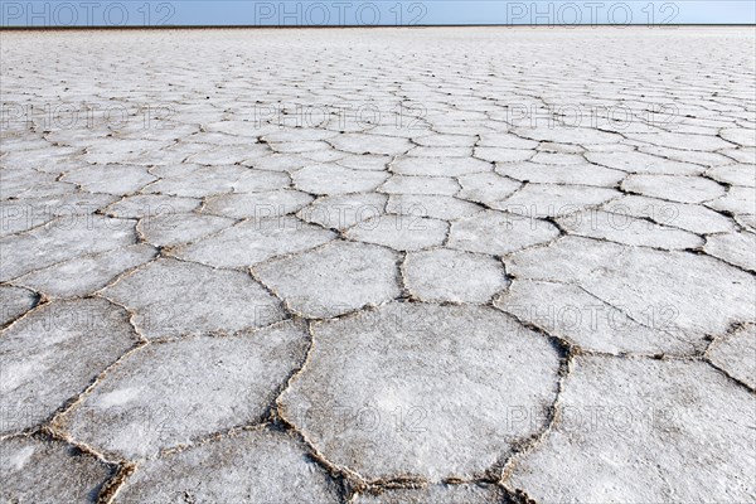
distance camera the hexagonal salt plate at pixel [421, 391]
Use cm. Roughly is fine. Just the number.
339
